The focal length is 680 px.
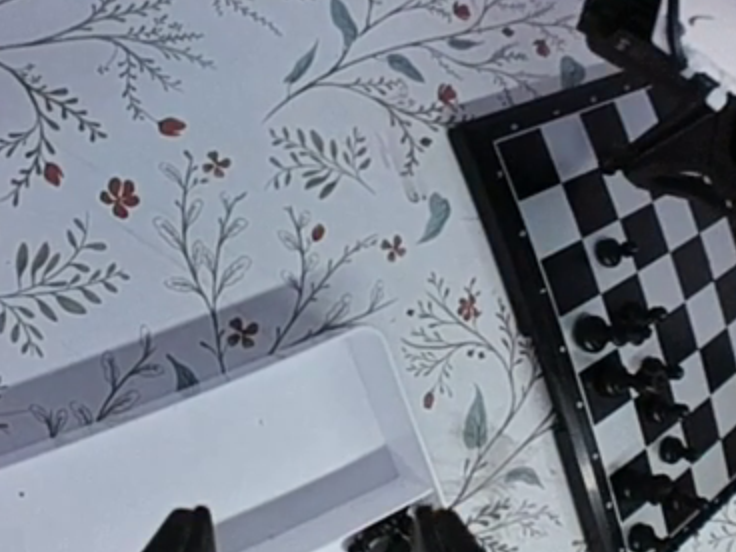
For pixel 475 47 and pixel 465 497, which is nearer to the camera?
pixel 465 497

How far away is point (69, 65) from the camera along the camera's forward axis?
0.271 meters

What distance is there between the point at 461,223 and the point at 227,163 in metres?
0.121

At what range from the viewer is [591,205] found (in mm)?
356

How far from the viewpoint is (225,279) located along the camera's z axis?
0.960ft

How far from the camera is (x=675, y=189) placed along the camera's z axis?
313 millimetres

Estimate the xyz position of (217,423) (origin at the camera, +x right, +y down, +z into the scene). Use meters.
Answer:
(-0.064, 0.064, 0.285)

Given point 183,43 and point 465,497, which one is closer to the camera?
point 183,43

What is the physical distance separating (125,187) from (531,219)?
197mm

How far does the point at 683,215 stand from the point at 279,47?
0.845 feet

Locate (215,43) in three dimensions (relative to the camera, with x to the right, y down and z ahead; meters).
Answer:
(-0.071, -0.108, 0.298)

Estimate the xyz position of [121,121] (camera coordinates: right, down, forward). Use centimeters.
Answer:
(-10.8, -6.7, 27.9)

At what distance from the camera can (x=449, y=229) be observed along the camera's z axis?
1.111 ft

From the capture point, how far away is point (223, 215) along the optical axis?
0.966ft

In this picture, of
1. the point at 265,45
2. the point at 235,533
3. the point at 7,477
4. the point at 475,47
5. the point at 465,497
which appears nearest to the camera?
the point at 7,477

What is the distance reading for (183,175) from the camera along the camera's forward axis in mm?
289

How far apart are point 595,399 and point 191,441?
0.206 m

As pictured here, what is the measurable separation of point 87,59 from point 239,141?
79mm

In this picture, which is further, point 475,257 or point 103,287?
point 475,257

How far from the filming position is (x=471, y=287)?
34.1 cm

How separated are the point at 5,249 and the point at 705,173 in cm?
29.2

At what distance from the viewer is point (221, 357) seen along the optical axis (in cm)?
28.9

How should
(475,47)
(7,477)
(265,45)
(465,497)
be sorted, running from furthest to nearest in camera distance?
1. (475,47)
2. (465,497)
3. (265,45)
4. (7,477)
